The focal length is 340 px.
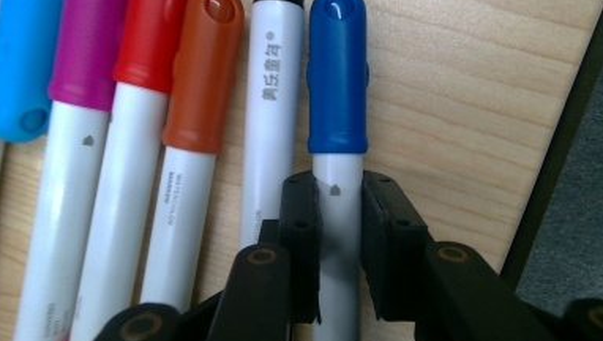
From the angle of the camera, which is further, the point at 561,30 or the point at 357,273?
the point at 561,30

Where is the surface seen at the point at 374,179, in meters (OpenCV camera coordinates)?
(0.018, 0.002, 0.084)

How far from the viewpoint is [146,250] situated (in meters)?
0.11

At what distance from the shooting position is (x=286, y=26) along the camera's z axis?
0.263ft

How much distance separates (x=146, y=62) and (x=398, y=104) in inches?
2.96

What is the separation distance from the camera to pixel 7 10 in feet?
0.31

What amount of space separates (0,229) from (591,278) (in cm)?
97.4

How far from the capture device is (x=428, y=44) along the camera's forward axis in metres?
0.11

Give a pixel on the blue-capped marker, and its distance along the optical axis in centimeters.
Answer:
(337, 73), 7.8 centimeters

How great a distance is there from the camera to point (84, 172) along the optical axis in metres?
0.10

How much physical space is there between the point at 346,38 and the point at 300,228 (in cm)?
4.3

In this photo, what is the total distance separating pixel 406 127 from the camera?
4.26 inches

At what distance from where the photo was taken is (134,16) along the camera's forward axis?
0.312 ft

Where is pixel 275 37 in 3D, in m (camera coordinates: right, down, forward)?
(-0.006, -0.032, 0.083)

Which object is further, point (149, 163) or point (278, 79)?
point (149, 163)

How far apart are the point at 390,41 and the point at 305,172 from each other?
0.173 feet

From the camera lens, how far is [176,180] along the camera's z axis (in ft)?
0.32

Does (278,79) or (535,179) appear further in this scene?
(535,179)
